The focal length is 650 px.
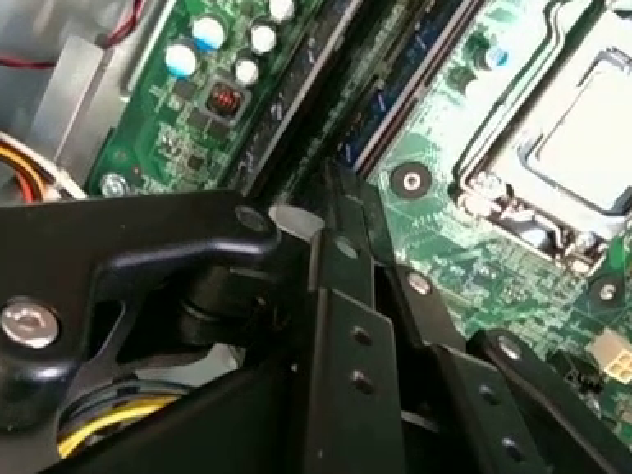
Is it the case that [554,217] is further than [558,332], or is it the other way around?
[558,332]

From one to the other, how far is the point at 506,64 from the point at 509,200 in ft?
0.128

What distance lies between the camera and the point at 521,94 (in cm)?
17.8

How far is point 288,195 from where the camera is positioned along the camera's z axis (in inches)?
7.47

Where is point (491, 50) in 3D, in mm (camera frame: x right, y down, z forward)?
(46, -49, 172)

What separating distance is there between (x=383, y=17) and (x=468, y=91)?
0.031 m

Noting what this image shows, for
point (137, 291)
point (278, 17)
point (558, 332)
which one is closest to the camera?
point (137, 291)

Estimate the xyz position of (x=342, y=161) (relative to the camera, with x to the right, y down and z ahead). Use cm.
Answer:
(0.7, -2.1, 18.1)

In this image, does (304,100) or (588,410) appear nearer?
(588,410)

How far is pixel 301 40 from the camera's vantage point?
16.1 centimetres

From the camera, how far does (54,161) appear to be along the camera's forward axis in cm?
18.6

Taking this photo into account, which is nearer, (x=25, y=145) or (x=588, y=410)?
(x=588, y=410)

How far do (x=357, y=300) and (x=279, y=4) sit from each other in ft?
0.277

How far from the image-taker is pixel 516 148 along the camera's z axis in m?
0.182

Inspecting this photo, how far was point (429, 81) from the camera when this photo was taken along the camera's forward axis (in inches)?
6.84

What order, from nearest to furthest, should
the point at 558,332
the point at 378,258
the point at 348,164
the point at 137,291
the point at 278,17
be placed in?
the point at 137,291 → the point at 378,258 → the point at 278,17 → the point at 348,164 → the point at 558,332

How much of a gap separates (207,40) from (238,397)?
0.350 feet

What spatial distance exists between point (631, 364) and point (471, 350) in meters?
0.112

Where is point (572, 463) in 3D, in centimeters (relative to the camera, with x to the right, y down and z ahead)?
(4.2, 3.7, 10.6)

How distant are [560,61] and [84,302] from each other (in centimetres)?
14.4

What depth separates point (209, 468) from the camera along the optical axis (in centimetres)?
7.0

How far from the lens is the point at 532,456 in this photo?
0.088 metres

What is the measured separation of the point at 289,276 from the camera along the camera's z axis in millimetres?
118
